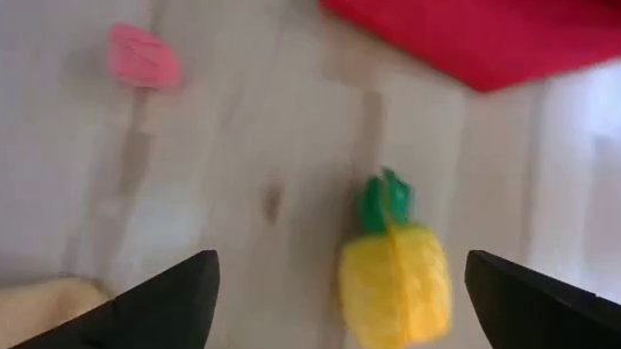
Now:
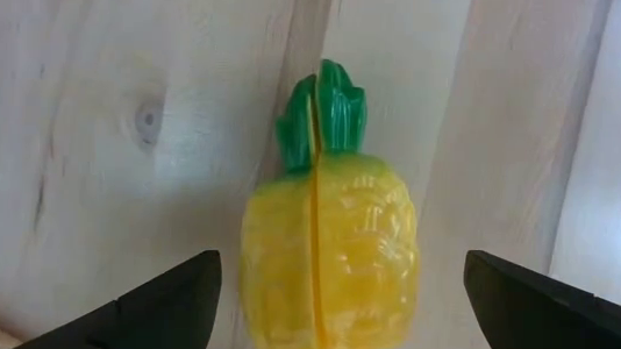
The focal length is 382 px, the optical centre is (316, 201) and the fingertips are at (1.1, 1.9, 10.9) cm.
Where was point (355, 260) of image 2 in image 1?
[422, 281]
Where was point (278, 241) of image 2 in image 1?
[370, 270]
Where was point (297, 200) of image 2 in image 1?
[383, 248]
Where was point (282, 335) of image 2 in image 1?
[377, 324]
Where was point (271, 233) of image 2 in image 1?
[364, 265]
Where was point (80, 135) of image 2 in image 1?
[231, 209]
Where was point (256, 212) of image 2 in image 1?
[352, 253]
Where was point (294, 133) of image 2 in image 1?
[373, 210]
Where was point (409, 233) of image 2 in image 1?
[445, 267]
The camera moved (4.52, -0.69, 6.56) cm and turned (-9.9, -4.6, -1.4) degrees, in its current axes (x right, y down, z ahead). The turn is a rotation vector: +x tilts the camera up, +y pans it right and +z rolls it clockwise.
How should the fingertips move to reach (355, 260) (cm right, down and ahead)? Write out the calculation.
In image 1: (422, 281)
Lens distortion: small
Corrected for the turn = (422, 281) rotated by (9.9, 4.6, 1.4) degrees = (452, 218)
Disparity in x = 452 - 355 = 97 px
Pixels from centre = 452 - 316 = 136 px
Depth = (focal length · move right - pixels from centre · move ahead) / disparity = (382 · 4.52 - 136 · 6.56) / 97 = (1726.64 - 892.16) / 97 = 834.48 / 97 = 8.6 cm
Right of the camera = (x - centre x) · depth / focal length = (355 - 316) · 8.6 / 382 = 0.9 cm
Down from the camera = (y - centre y) · depth / focal length = (260 - 201) · 8.6 / 382 = 1.3 cm
From the fingertips = (right, down, depth) - fingertips = (0.9, 1.3, 8.6) - (1.1, 1.9, 10.9) = (-0.2, -0.6, -2.3) cm
Is that point where the fingertips would close? maybe
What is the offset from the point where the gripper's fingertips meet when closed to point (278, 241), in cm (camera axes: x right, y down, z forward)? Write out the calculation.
In image 1: (370, 270)
Lens distortion: small
Corrected for the turn = (370, 270) rotated by (9.9, 4.6, 1.4) degrees = (400, 205)
Disparity in x = 400 - 278 = 122 px
Pixels from centre = 400 - 316 = 84 px
Depth = (focal length · move right - pixels from centre · move ahead) / disparity = (382 · 4.52 - 84 · 6.56) / 122 = (1726.64 - 551.04) / 122 = 1175.6 / 122 = 9.6 cm
Right of the camera = (x - centre x) · depth / focal length = (278 - 316) · 9.6 / 382 = -1.0 cm
Down from the camera = (y - centre y) · depth / focal length = (241 - 201) · 9.6 / 382 = 1.0 cm
From the fingertips = (right, down, depth) - fingertips = (-1.0, 1.0, 9.6) - (1.1, 1.9, 10.9) = (-2.1, -0.9, -1.3) cm
Is that point where the fingertips would close? maybe
